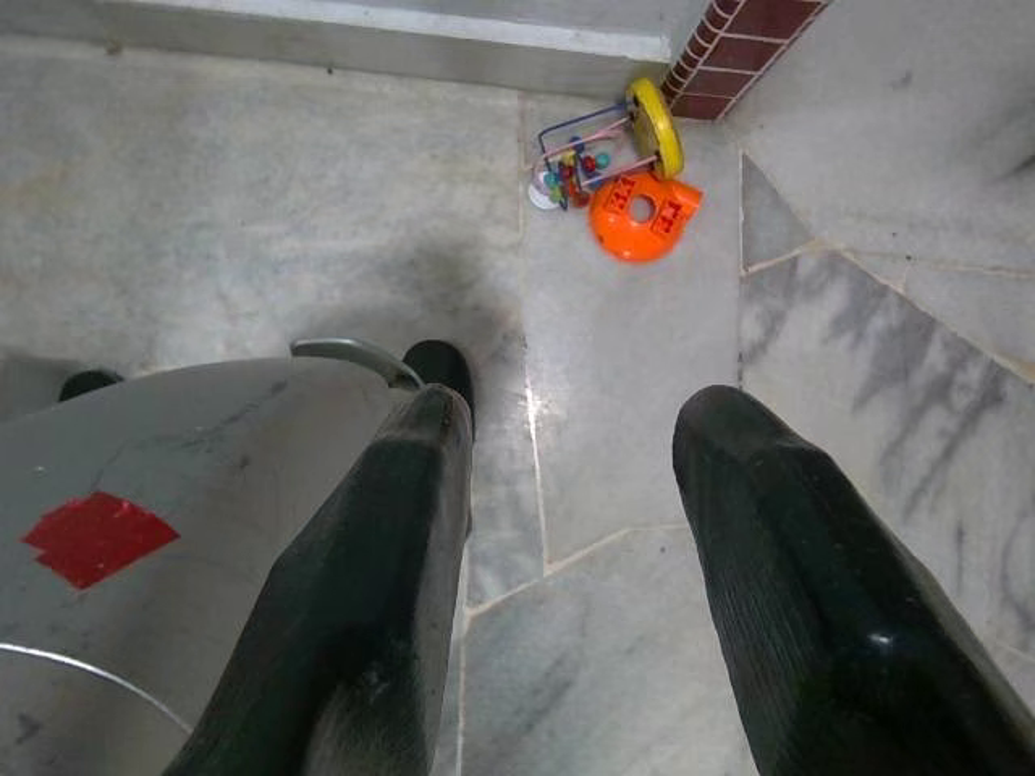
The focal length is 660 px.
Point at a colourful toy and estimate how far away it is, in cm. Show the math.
Position in the image: (641, 210)
Opposite edges: (600, 187), (678, 237)
Span in pixels = sqrt((678 - 600)^2 + (237 - 187)^2) = 93 px
Real span ≈ 8.2 cm
Depth = focal length * real span / span in pixels = 660 * 8.2 / 93 = 58.2 cm
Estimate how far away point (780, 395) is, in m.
0.627
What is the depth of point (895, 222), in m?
0.620
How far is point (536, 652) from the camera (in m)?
0.626
